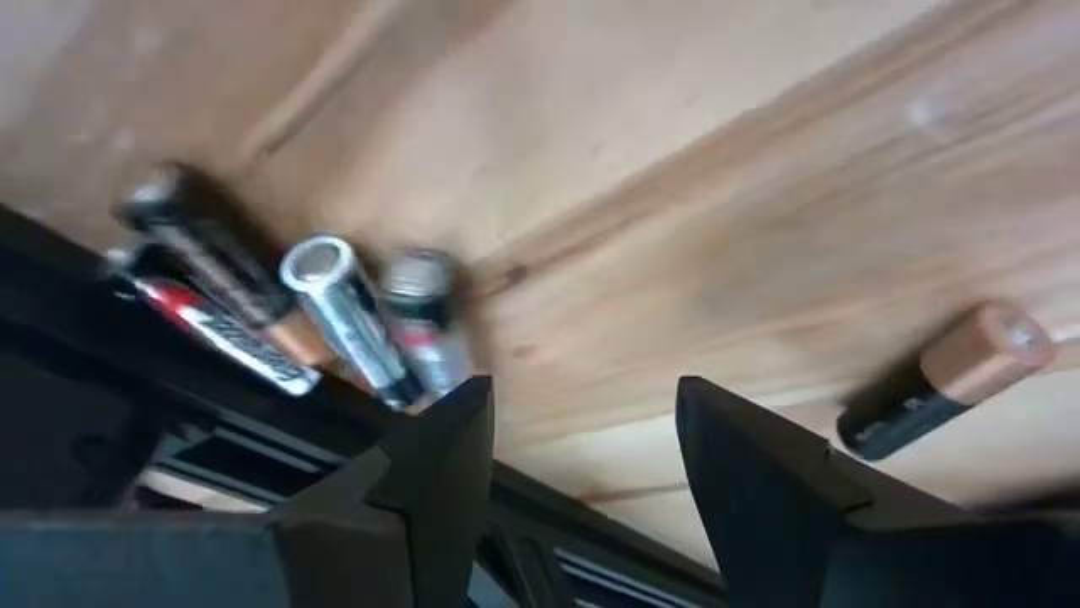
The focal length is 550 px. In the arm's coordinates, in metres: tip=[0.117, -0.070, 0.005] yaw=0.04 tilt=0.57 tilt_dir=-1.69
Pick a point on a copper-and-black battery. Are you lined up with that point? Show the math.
Copper-and-black battery: pixel (996, 348)
Where the gripper would land: (598, 315)
Gap right in the picture ≈ 0.078 m
Gap up in the picture ≈ 0.008 m (as if seen from straight overhead; perspective puts the point's pixel below the landing spot)
Picture right, in the arm's axes = (cos(yaw), sin(yaw)) = (cos(0.04), sin(0.04)) = (0.999, 0.040)
Picture up, in the arm's axes = (-sin(yaw), cos(yaw)) = (-0.040, 0.999)
Move = gap right × picture right + gap up × picture up = 0.078 × (0.999, 0.040) + 0.008 × (-0.040, 0.999) = (0.078, 0.011) m
New position = tip + move = (0.117, -0.070) + (0.078, 0.011) = (0.195, -0.059) m
Length of the move = √(0.078² + 0.011²) = 0.079 m
Lined up (within 0.02 m)? 0.079 ≥ 0.02, so no
